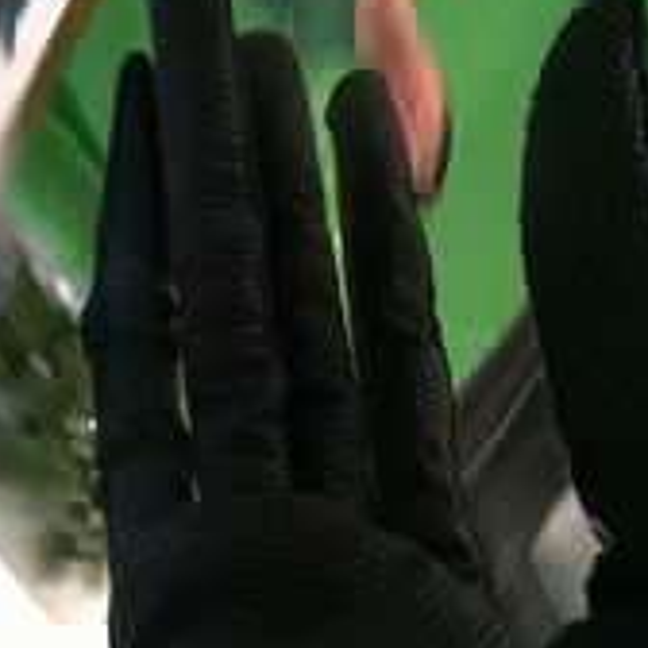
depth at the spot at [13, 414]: 89.4 inches
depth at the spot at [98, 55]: 48.3 inches
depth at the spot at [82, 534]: 96.3 inches
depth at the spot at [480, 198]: 49.5 inches
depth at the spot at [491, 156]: 48.9 inches
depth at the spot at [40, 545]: 92.2 inches
